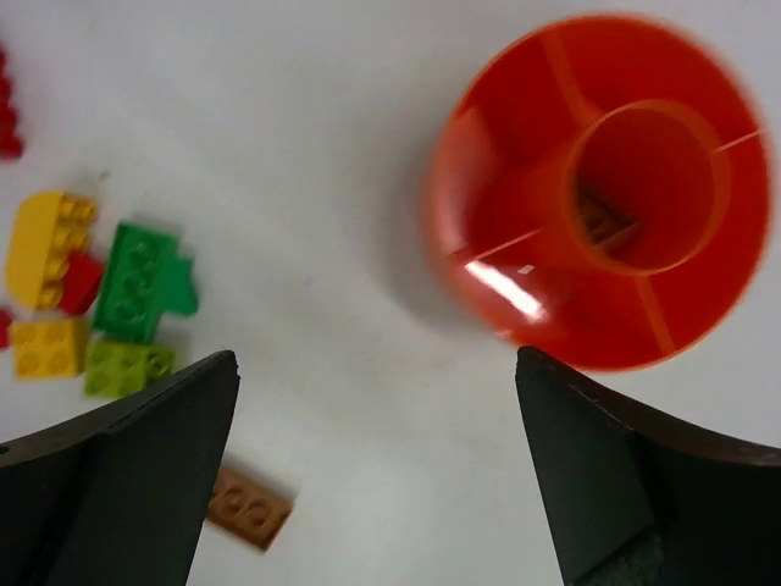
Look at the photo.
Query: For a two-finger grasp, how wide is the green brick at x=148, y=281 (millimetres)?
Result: about 52mm
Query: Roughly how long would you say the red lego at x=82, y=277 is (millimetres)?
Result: about 34mm
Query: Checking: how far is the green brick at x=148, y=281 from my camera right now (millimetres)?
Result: about 266mm
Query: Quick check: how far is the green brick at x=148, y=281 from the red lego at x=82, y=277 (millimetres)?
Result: about 33mm
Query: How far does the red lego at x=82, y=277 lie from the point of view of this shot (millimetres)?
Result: about 257mm
